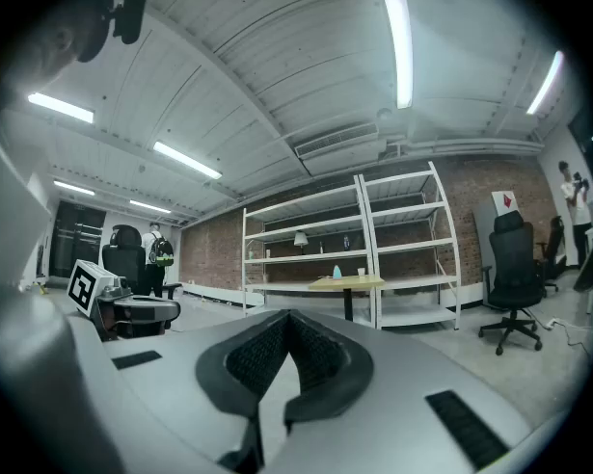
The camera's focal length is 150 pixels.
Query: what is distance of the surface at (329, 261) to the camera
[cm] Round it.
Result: 237cm
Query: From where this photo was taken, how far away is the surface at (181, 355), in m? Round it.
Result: 0.05m
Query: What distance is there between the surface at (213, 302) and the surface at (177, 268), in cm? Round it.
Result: 306cm
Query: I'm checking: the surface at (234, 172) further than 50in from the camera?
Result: yep
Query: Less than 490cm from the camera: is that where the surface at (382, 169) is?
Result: yep
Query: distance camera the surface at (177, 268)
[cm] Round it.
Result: 481cm
